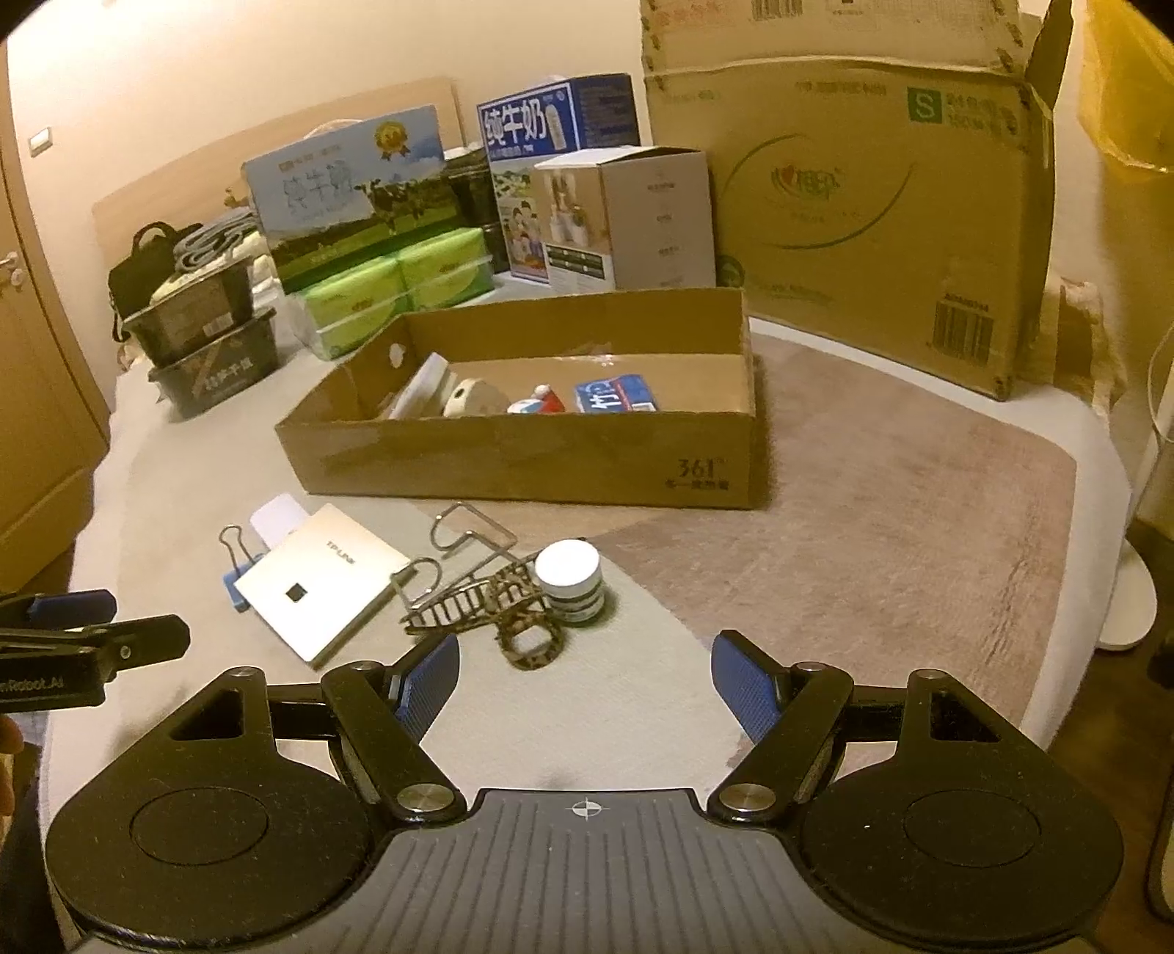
Q: I'm curious, is the white-lidded jar wider than 1.6 cm? Return JSON.
A: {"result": true}
Q: Compared to the blue box at (527, 127), which way vertically is the white-lidded jar in the image, down or up? Return JSON.
A: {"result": "down"}
Q: Moving the white-lidded jar so it sits at the blue box at (527, 127): farther from the camera, or closer to the camera? Return JSON.
A: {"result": "farther"}
